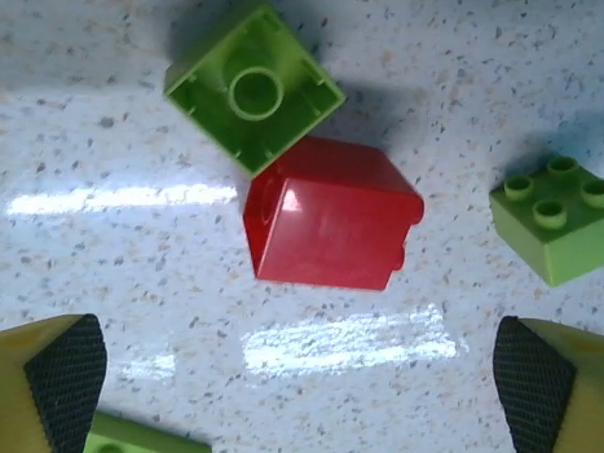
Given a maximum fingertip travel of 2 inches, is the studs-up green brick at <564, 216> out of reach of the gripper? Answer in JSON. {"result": true}
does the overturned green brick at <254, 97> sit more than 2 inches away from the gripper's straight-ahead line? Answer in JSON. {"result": false}
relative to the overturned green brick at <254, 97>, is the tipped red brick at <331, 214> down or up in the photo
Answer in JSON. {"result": "down"}
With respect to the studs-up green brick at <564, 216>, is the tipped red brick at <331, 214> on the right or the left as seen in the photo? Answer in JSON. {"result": "left"}
